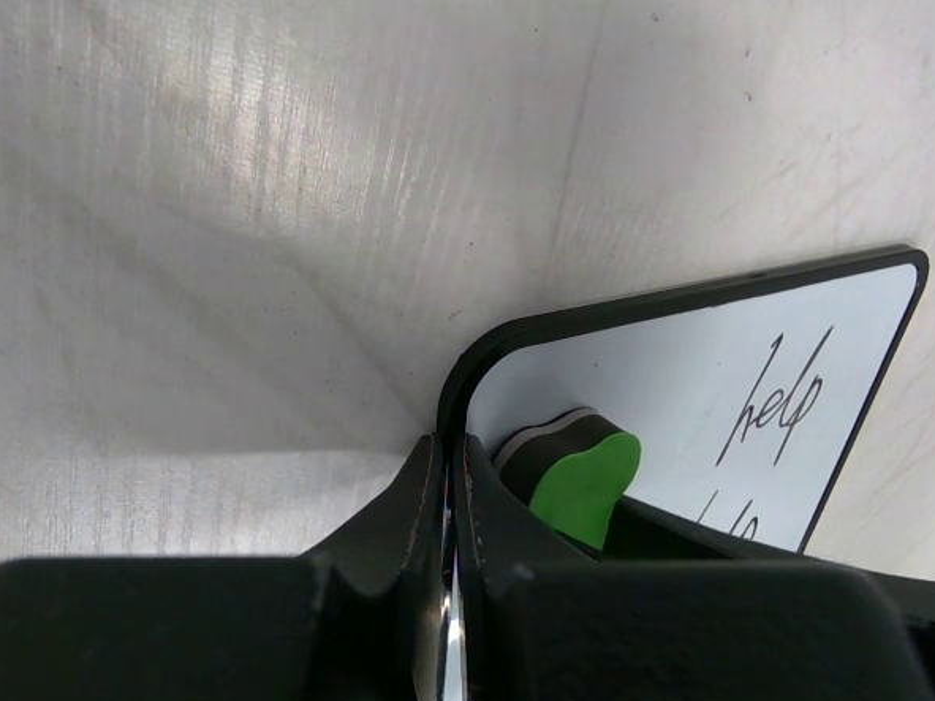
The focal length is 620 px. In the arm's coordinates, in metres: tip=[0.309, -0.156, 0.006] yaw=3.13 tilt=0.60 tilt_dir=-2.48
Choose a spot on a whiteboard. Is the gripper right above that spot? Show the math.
Whiteboard: pixel (741, 394)
Going straight down, the gripper lands at: (445, 445)
Offset right in the picture ≈ 0.108 m
Offset up in the picture ≈ -0.018 m (as if seen from straight overhead; perspective puts the point's pixel above the landing spot)
Picture right, in the arm's axes = (cos(yaw), sin(yaw)) = (cos(3.13), sin(3.13)) = (-1.000, 0.012)
Picture up, in the arm's axes = (-sin(yaw), cos(yaw)) = (-0.012, -1.000)
Move = offset right × picture right + offset up × picture up = 0.108 × (-1.000, 0.012) + (-0.018) × (-0.012, -1.000) = (-0.108, 0.019) m
Goal = tip + move = (0.309, -0.156) + (-0.108, 0.019) = (0.201, -0.137) m
Length of the move = √((-0.108)² + 0.019²) = 0.110 m
Lined up (within 0.02 m)? 0.110 ≥ 0.02, so no
